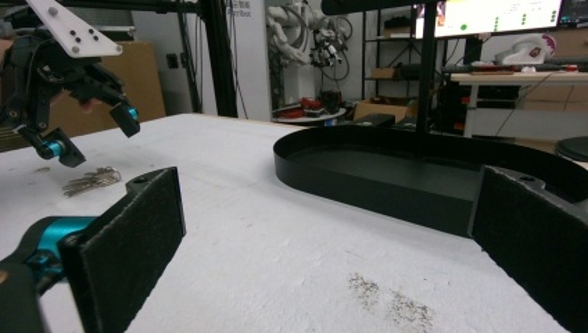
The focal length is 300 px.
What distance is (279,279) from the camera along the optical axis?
0.191m

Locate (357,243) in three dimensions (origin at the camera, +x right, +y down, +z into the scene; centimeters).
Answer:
(4.6, 5.7, 22.0)

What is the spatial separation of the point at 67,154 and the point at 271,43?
2.760 meters

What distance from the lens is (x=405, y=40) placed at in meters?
2.919

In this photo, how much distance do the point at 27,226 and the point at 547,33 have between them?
6.751 ft

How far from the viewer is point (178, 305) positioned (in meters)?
0.175

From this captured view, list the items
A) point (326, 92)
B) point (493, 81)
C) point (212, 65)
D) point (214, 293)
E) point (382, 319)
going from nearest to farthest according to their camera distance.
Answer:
1. point (382, 319)
2. point (214, 293)
3. point (493, 81)
4. point (212, 65)
5. point (326, 92)

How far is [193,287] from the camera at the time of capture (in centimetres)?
18.7

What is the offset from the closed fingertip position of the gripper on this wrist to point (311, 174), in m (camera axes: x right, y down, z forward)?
(0.008, 0.001, 0.176)

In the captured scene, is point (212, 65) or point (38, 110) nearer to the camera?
point (38, 110)

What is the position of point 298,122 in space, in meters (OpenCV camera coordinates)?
(0.052, -0.443, 3.108)

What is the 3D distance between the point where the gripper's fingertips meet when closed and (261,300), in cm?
10.0

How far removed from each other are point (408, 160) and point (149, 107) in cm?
201.4

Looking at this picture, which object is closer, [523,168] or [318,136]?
[523,168]

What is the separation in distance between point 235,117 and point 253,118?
117.1 centimetres

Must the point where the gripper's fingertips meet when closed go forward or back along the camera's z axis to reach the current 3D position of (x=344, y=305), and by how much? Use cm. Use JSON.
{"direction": "forward", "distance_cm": 5.6}

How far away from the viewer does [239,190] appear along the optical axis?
0.316 meters

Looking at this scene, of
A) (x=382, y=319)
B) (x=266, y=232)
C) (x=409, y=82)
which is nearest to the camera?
(x=382, y=319)

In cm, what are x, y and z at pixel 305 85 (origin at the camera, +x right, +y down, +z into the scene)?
(12.7, -85.5, 320.5)

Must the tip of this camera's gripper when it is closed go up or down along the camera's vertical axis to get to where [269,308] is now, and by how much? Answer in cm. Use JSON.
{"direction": "down", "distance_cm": 7.4}

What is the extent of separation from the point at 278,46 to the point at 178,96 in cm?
106.3

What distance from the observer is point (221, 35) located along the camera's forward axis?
142.6cm

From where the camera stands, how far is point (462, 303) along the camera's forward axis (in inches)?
6.48

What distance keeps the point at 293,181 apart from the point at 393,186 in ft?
0.346

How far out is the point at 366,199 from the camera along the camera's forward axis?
10.20 inches

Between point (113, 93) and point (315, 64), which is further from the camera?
point (315, 64)

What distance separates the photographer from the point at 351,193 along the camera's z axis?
0.878 feet
